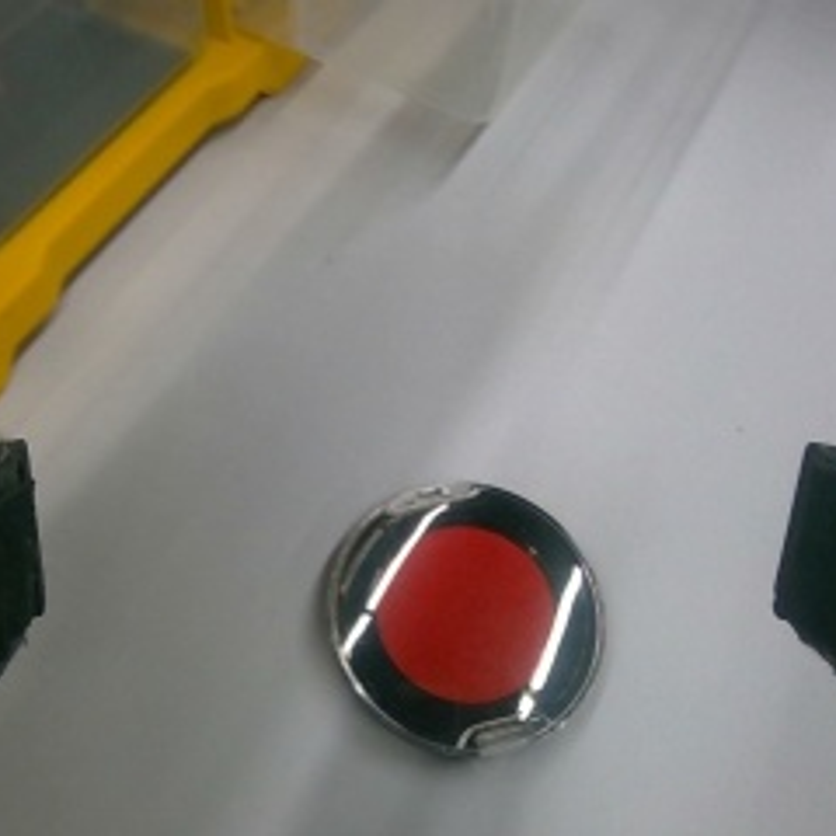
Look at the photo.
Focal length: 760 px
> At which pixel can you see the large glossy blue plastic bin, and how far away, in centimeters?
This photo doesn't show any large glossy blue plastic bin.
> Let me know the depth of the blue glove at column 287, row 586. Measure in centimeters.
This photo doesn't show any blue glove.
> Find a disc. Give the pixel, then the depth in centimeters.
column 465, row 618, 17.4 cm
